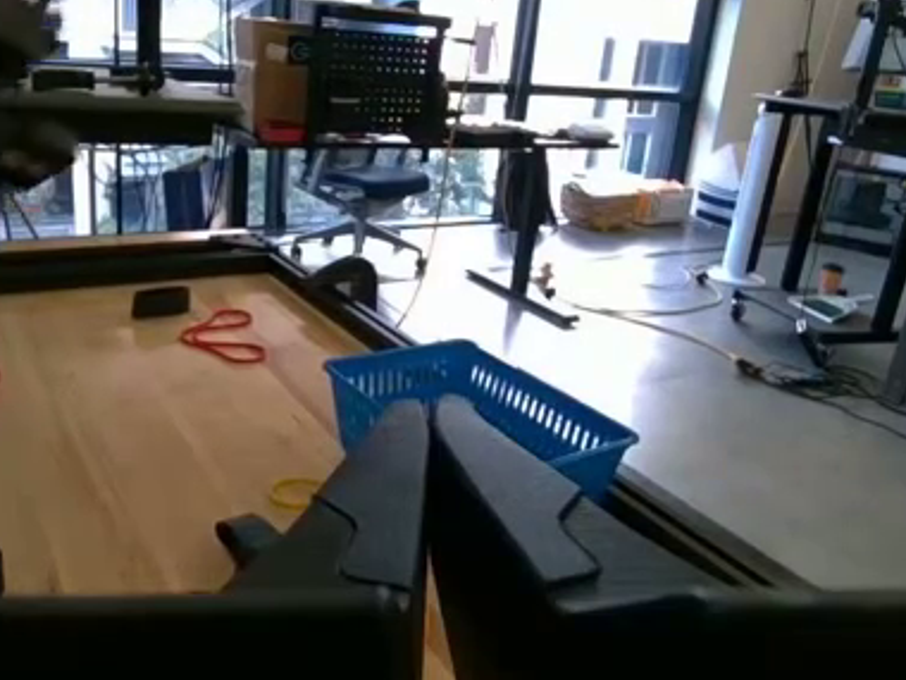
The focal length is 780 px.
### Robot, how far forward along the tool axis is the blue basket at column 411, row 368 from your fingertips? I need it in cm.
35.4 centimeters from the fingertips.

